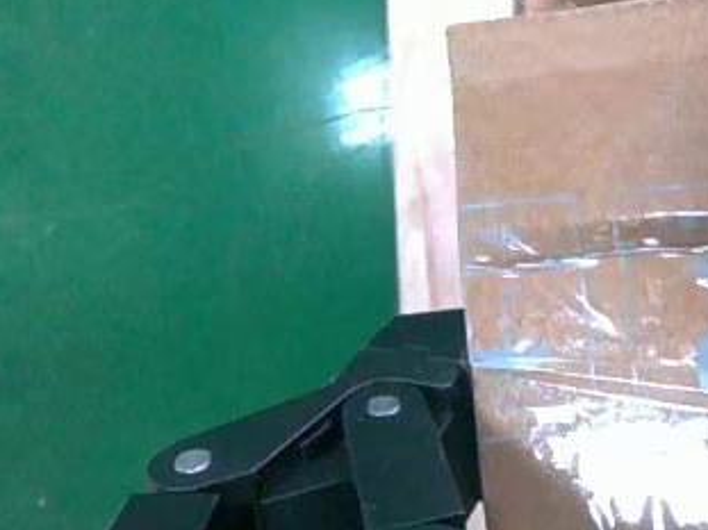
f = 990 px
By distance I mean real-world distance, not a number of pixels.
The point at 46,110 lies at a distance from the point at 62,444 of about 0.200 m.
The point at 62,444 appears at a camera distance of 0.627 m.
In the real scene, the point at 269,342 and the point at 176,135 are separated by 0.135 m, point to point.
When the point at 285,135 and the point at 46,110 are compared by camera distance, the farther is the point at 46,110.
As far as I can tell, the point at 10,262 is 0.663 m from the camera.
The 3D distance between the point at 142,126 and the point at 10,262 comes to 0.127 m.
The point at 176,135 lies at roughly 0.595 m from the camera.
